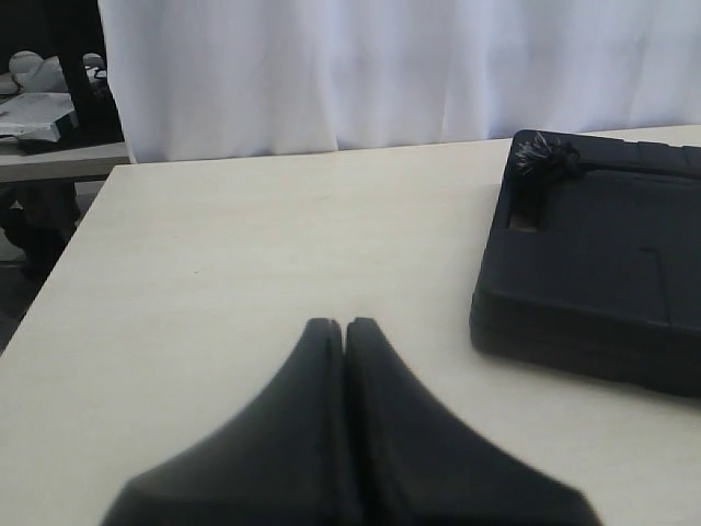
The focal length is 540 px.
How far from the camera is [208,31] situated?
0.581 m

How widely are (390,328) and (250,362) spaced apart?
10.4 cm

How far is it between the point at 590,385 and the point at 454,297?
0.116 m

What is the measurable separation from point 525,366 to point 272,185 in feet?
1.129

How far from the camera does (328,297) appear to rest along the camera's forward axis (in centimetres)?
43.0

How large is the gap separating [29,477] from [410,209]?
0.379 m

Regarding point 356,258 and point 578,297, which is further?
point 356,258

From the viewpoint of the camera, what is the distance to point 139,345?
0.391 meters

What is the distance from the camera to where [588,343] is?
335 mm

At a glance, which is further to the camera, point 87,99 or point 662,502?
point 87,99

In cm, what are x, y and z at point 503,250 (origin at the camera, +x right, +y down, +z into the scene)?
(10.9, 0.8, 37.9)

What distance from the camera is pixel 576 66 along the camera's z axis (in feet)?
2.097

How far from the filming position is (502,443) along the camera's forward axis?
1.028 ft

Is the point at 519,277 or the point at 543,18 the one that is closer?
the point at 519,277

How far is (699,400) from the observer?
1.096 feet

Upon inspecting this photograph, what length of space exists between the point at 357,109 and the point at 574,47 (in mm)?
258

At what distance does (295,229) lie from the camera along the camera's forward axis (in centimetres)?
52.0

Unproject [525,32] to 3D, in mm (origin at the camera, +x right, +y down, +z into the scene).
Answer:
(199, -233, 613)

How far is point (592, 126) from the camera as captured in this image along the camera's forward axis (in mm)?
688

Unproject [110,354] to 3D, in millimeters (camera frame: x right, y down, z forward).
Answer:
(-168, 82, 384)

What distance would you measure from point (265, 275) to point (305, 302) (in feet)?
0.172

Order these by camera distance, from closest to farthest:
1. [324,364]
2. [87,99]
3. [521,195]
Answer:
[324,364] < [521,195] < [87,99]

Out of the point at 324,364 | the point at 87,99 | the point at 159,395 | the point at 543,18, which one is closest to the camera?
the point at 324,364
